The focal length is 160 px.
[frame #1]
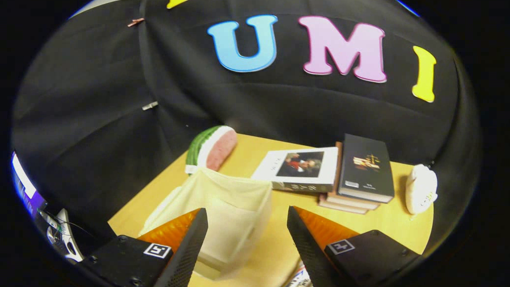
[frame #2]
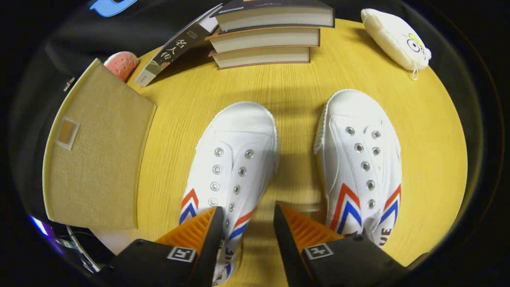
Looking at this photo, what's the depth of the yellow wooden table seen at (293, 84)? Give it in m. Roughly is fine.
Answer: About 0.22m.
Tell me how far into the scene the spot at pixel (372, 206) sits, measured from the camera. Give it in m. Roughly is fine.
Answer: About 0.10m.
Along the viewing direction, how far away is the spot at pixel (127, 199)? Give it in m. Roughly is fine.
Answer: About 0.19m.
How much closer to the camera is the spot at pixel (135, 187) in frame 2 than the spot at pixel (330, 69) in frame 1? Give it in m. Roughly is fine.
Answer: 0.34m.
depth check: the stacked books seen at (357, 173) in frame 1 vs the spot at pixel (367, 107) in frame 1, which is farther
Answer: The spot at pixel (367, 107) in frame 1.
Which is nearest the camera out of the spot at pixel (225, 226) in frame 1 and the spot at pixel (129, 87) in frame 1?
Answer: The spot at pixel (225, 226) in frame 1.
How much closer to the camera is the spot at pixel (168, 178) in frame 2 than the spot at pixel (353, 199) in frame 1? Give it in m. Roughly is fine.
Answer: 0.14m.
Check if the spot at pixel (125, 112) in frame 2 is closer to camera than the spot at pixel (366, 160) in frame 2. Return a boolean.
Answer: False
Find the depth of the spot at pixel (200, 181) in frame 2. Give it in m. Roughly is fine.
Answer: About 0.15m.
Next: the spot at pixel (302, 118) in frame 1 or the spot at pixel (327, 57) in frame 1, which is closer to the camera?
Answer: The spot at pixel (327, 57) in frame 1.
